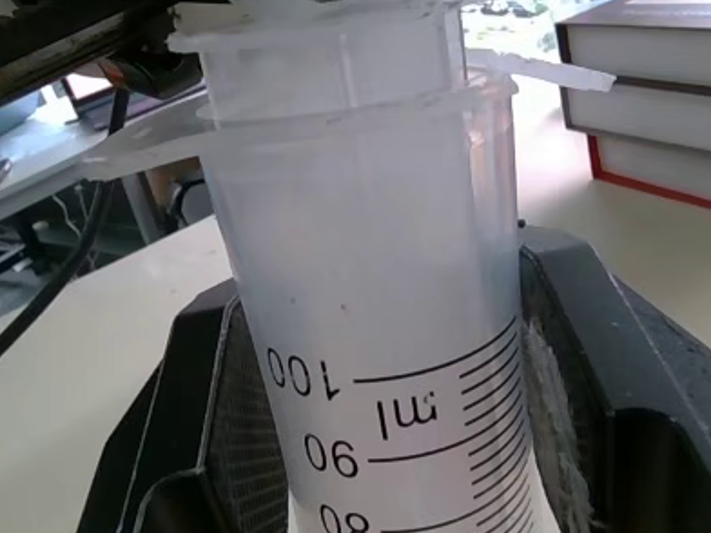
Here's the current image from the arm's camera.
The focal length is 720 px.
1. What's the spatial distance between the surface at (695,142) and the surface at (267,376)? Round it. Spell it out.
Sixteen inches.
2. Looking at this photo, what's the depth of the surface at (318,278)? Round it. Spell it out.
Three inches.
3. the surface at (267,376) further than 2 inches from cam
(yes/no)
Yes.
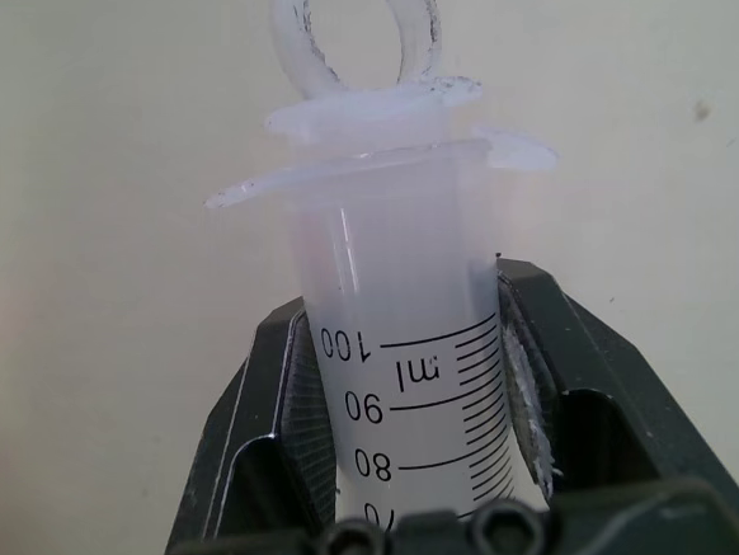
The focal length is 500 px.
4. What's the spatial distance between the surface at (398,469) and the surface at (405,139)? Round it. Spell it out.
Two inches.
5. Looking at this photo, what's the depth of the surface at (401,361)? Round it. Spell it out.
Three inches.
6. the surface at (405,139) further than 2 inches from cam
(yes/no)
Yes.
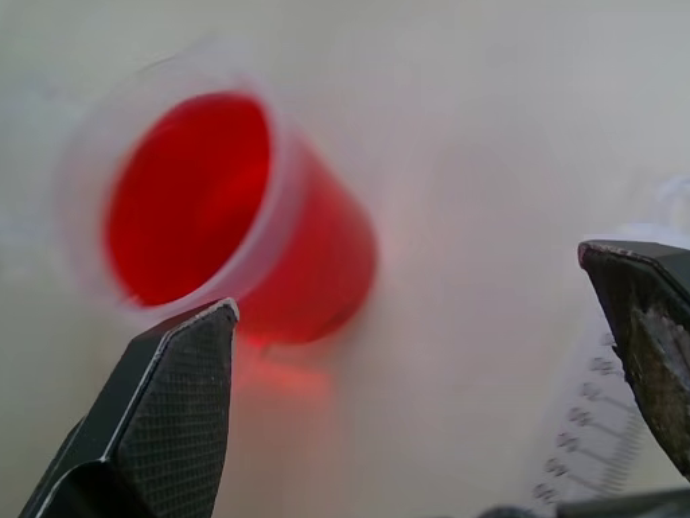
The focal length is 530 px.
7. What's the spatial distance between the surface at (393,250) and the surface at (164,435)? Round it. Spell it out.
Six inches.
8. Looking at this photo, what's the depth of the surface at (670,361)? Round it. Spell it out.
Three inches.
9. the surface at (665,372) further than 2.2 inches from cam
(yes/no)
Yes.
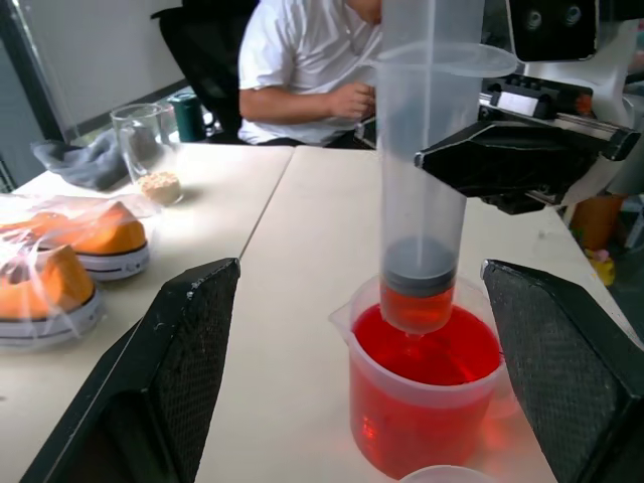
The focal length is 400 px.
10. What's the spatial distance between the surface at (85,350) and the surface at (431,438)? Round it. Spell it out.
Eleven inches.
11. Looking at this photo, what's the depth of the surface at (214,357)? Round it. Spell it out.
Three inches.
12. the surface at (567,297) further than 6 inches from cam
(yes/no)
No.
